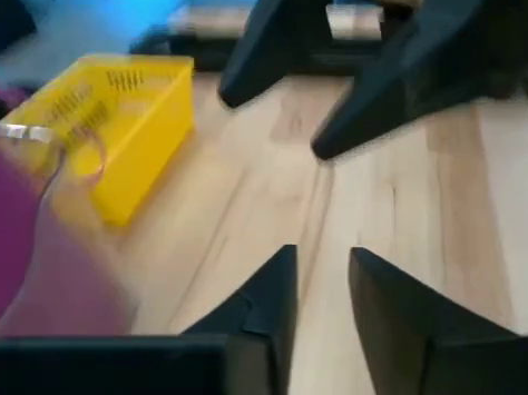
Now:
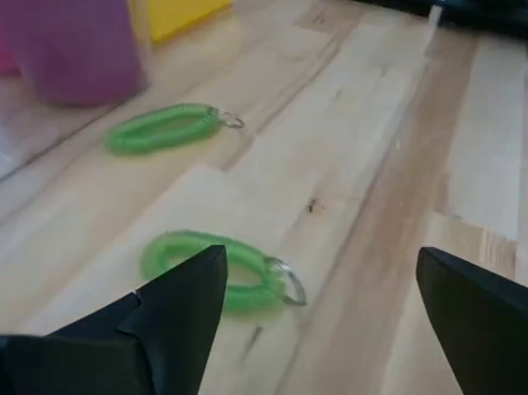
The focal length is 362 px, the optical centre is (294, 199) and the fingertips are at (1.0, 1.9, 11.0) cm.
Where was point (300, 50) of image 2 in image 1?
[292, 183]
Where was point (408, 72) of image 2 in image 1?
[422, 184]
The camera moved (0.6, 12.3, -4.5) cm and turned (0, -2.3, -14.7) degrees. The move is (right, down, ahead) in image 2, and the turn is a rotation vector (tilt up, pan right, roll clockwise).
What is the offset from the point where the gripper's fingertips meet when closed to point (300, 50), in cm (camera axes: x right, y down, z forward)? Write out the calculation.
Match in image 1: (292, 183)
Lens distortion: small
Without the rotation = (292, 183) rotated by (0, 2.3, 14.7) degrees = (311, 185)
Shift in y = 185 - 50 = 135 px
Pixels from centre = 185 - 199 = -14 px
Depth = (focal length * move down - pixels from centre * move ahead) / shift = (362 * 12.3 - (-14) * (-4.5)) / 135 = (4452.6 - 63) / 135 = 4389.6 / 135 = 32.5 cm
Right of the camera = (x - centre x) * depth / focal length = (300 - 294) * 32.5 / 362 = 0.5 cm
Down from the camera = (y - centre y) * depth / focal length = (50 - 199) * 32.5 / 362 = -13.4 cm
From the fingertips = (right, down, depth) - fingertips = (0.5, -13.4, 32.5) - (1.0, 1.9, 11.0) = (-0.5, -15.3, 21.5) cm
Would the fingertips close on that exact spot? no
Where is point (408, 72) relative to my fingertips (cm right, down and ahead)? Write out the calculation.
Match in image 1: (422, 184)
Lens distortion: small
Without the rotation = (422, 184) rotated by (0, 2.3, 14.7) degrees = (438, 219)
Shift in y = 219 - 72 = 147 px
Pixels from centre = 219 - 199 = 20 px
Depth = (focal length * move down - pixels from centre * move ahead) / shift = (362 * 12.3 - 20 * (-4.5)) / 147 = (4452.6 - (-90)) / 147 = 4542.6 / 147 = 30.9 cm
Right of the camera = (x - centre x) * depth / focal length = (408 - 294) * 30.9 / 362 = 9.7 cm
Down from the camera = (y - centre y) * depth / focal length = (72 - 199) * 30.9 / 362 = -10.8 cm
From the fingertips = (right, down, depth) - fingertips = (9.7, -10.8, 30.9) - (1.0, 1.9, 11.0) = (8.7, -12.7, 19.9) cm
Would the fingertips close on that exact spot? no
